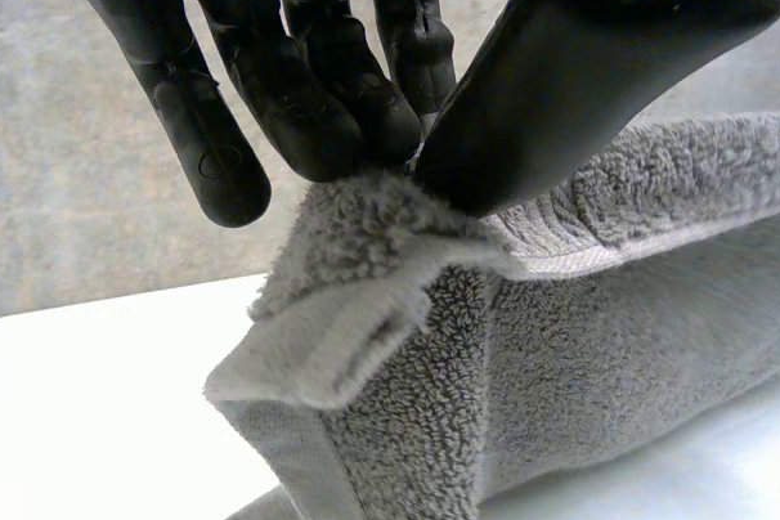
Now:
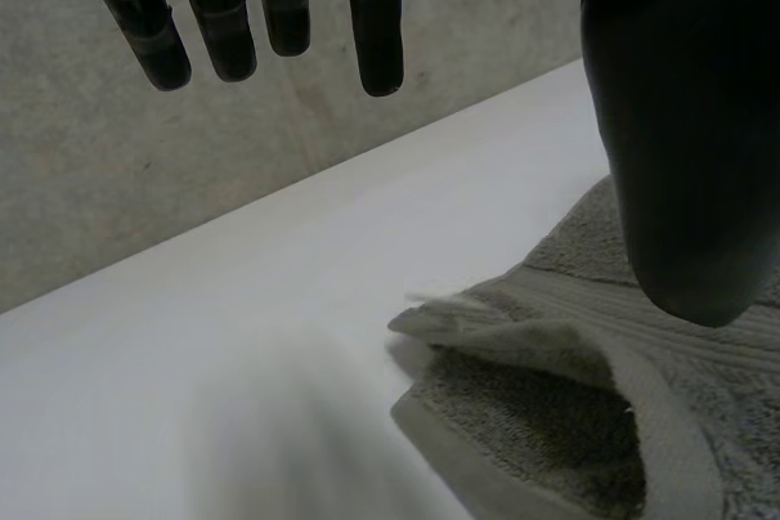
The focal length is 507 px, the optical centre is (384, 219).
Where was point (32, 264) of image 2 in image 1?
[112, 269]
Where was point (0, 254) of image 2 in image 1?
[90, 253]
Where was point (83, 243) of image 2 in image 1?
[158, 263]
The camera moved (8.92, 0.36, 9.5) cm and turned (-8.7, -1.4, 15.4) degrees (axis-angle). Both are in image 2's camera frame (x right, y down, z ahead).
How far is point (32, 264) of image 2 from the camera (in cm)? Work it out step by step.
Match in image 1: (112, 269)
Lens distortion: small
Without the rotation = (112, 269) rotated by (8.7, 1.4, -15.4) degrees = (143, 260)
Parallax in x = 143 - 32 = 111 px
Pixels from centre = 143 - 384 = -241 px
Depth = (focal length · move right - pixels from centre · move ahead) / parallax = (507 · 8.92 - (-241) · 9.5) / 111 = (4522.44 - (-2289.5)) / 111 = 6811.94 / 111 = 61.4 cm
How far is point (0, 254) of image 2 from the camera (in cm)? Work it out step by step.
Match in image 1: (90, 253)
Lens distortion: small
Without the rotation = (90, 253) rotated by (8.7, 1.4, -15.4) degrees = (118, 250)
Parallax in x = 118 - 0 = 118 px
Pixels from centre = 118 - 384 = -266 px
Depth = (focal length · move right - pixels from centre · move ahead) / parallax = (507 · 8.92 - (-266) · 9.5) / 118 = (4522.44 - (-2527)) / 118 = 7049.44 / 118 = 59.7 cm
